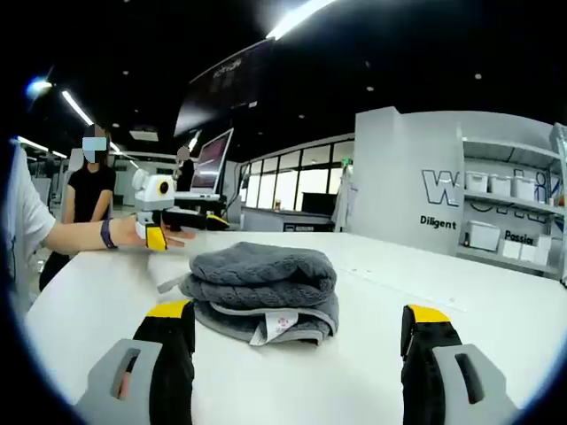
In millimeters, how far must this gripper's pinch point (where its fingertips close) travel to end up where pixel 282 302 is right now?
24

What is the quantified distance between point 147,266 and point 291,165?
16.622 feet

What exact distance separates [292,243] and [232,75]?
2.264ft

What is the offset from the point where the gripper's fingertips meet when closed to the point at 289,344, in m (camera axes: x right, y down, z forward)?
(-0.017, 0.060, 0.022)

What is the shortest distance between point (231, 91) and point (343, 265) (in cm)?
68.2

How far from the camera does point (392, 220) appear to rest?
2.402 metres

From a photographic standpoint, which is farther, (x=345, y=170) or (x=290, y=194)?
(x=290, y=194)

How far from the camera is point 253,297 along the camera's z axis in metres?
0.140

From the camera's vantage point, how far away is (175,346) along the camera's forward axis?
60 millimetres

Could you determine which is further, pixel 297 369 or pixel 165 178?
pixel 165 178

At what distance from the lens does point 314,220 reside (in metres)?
2.600

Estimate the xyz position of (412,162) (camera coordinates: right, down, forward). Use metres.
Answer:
(1.638, -0.832, 2.173)

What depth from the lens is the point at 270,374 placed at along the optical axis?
10.9cm

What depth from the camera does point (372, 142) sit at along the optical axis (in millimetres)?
2525

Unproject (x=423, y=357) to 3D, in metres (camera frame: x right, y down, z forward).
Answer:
(0.066, 0.070, 0.060)

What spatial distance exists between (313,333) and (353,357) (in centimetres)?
5.0

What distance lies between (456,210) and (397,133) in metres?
1.377

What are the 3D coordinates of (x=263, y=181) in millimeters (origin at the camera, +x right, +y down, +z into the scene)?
(-1018, -1289, 5921)

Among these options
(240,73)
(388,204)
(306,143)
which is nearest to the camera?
(240,73)

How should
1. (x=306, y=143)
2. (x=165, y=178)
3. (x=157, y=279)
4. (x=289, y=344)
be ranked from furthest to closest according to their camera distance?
(x=306, y=143)
(x=165, y=178)
(x=157, y=279)
(x=289, y=344)

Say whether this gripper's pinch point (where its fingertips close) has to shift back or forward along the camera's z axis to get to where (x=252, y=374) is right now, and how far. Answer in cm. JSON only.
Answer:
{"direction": "back", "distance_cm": 2.2}

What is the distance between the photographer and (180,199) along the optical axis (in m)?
0.534

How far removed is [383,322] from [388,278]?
189 mm

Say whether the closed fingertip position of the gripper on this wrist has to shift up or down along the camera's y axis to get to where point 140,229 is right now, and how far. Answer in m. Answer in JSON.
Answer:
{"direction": "up", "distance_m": 0.043}

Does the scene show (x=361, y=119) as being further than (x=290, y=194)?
No

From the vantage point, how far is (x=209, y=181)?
2.033ft

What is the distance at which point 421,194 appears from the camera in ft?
6.933
